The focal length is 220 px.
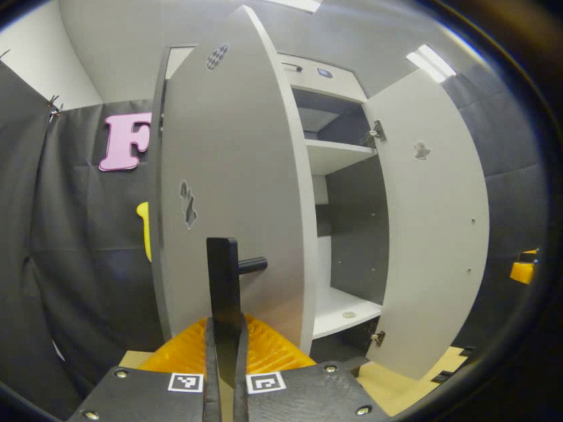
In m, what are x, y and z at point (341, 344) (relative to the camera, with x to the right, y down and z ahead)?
(0.255, 0.523, 0.617)

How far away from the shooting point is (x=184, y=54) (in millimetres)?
334

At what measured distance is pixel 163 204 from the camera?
283 millimetres

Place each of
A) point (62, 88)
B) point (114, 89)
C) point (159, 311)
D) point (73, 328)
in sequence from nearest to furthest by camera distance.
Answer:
point (159, 311), point (73, 328), point (62, 88), point (114, 89)

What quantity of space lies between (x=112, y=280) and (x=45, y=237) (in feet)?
1.19

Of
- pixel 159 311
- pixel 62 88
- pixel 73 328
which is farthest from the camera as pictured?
pixel 62 88

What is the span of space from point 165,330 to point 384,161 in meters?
0.63

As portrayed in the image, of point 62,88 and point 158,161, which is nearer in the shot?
point 158,161

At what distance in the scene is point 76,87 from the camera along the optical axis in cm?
89.9

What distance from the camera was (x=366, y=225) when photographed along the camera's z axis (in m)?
0.59

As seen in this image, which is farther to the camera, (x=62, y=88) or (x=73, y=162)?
(x=62, y=88)

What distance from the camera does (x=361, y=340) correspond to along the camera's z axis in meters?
0.54

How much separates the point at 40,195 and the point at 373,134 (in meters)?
1.20

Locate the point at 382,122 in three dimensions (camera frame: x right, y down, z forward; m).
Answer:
(0.276, -0.249, 0.471)

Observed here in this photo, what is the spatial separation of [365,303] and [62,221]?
3.681 ft

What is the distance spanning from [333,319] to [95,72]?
2.69 meters

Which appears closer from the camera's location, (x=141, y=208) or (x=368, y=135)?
(x=368, y=135)

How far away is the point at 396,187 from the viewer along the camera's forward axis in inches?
18.53

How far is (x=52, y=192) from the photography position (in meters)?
0.48

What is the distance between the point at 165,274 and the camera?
27.5 cm

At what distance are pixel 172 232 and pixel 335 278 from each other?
2.092ft

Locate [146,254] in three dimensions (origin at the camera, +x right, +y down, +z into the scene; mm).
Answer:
(-506, 196, 687)

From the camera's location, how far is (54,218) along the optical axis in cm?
47.9
